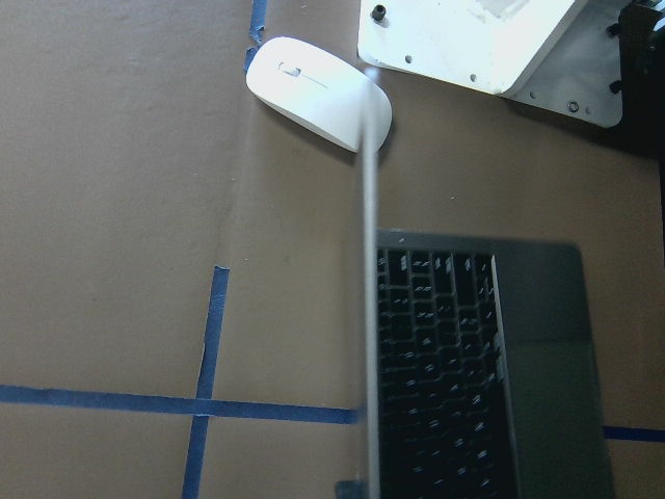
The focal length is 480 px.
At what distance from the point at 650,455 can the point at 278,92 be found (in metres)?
0.410

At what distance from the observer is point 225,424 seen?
30.8 centimetres

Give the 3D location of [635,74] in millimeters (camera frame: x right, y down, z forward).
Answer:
(283, -167, 451)

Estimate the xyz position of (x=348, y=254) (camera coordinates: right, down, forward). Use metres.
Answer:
(0.011, 0.001, 0.352)

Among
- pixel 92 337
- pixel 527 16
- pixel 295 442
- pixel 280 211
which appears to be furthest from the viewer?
pixel 527 16

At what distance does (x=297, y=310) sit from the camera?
33.4 centimetres

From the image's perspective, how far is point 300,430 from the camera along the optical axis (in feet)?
1.051

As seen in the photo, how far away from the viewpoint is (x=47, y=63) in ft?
1.030

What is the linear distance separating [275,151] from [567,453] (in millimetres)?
302

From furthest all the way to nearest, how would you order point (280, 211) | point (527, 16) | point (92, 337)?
point (527, 16)
point (280, 211)
point (92, 337)

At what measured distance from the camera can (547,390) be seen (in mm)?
351

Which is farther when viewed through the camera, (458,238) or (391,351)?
(458,238)

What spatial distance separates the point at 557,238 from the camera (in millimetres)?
404

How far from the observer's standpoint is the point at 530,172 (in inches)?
16.18

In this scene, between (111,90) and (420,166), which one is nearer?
(111,90)

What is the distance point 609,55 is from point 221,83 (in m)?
0.360

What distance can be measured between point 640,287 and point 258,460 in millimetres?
348

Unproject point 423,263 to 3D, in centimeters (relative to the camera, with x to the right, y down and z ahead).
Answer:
(6.4, 0.8, 34.0)

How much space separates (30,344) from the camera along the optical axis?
0.285 m

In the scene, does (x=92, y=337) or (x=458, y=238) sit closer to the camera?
(x=92, y=337)

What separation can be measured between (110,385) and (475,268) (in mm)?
255

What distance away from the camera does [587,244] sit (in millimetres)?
411

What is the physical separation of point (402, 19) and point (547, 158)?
170 millimetres
